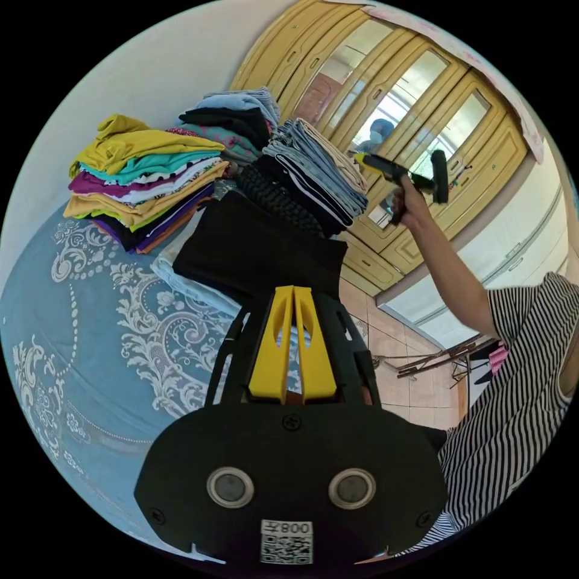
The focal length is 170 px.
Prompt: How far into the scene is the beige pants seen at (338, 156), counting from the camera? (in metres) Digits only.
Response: 0.501

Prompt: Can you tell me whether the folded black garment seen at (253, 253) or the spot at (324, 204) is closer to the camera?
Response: folded black garment seen at (253, 253)

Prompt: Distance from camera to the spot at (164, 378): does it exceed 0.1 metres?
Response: Yes

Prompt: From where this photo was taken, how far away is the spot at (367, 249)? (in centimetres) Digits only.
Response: 150.0

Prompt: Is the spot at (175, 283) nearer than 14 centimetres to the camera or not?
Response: No

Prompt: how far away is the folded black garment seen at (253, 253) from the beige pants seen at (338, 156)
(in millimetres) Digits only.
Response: 510

